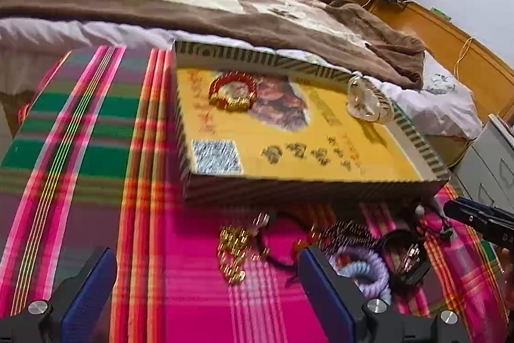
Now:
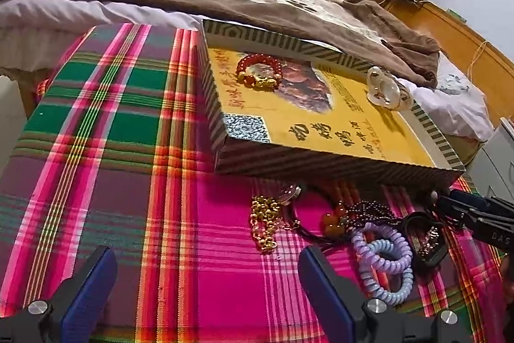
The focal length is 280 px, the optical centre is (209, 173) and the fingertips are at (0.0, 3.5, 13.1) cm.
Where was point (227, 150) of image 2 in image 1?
[192, 184]
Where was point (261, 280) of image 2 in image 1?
[228, 313]
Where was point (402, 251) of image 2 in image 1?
[379, 272]
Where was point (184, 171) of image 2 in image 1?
[152, 204]
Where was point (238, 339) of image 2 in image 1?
out of view
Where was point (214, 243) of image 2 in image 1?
[182, 276]
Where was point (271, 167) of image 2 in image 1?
[241, 195]
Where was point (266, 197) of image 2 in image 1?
[235, 227]
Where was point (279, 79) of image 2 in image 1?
[253, 98]
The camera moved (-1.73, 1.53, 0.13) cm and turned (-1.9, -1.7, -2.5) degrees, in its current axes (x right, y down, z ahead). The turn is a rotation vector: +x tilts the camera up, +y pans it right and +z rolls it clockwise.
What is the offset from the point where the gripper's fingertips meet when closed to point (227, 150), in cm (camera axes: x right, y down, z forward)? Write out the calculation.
Same point in image 1: (192, 184)
Lens distortion: small
Corrected for the turn = (192, 184) rotated by (1.9, 1.7, 2.5) degrees = (200, 174)
Shift in x = 200 - 227 = -27 px
Pixels from centre = 200 - 209 = -9 px
Depth = (focal length * move right - pixels from centre * move ahead) / shift = (280 * (-1.73) - (-9) * 0.13) / (-27) = (-484.4 - (-1.17)) / (-27) = -483.23 / (-27) = 17.9 cm
Right of the camera = (x - centre x) * depth / focal length = (227 - 209) * 17.9 / 280 = 1.2 cm
Down from the camera = (y - centre y) * depth / focal length = (150 - 173) * 17.9 / 280 = -1.5 cm
From the fingertips = (right, down, depth) - fingertips = (1.2, -1.5, 17.9) - (0.0, 3.5, 13.1) = (1.2, -5.0, 4.8) cm
Between the fingers? no
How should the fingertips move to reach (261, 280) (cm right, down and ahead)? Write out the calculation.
Same point in image 1: (228, 313)
Lens distortion: too large to triangulate
Estimated depth: about 15.0 cm
Right of the camera: about 3.0 cm
Down from the camera: about 6.2 cm
From the fingertips = (right, down, depth) - fingertips = (3.0, 6.2, 15.0) - (0.0, 3.5, 13.1) = (3.0, 2.7, 1.9) cm
Between the fingers? no
